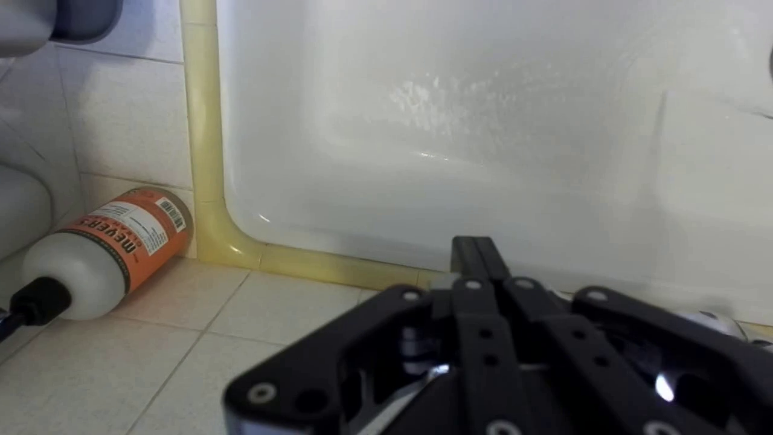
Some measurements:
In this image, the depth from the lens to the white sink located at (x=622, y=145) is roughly 20 inches.
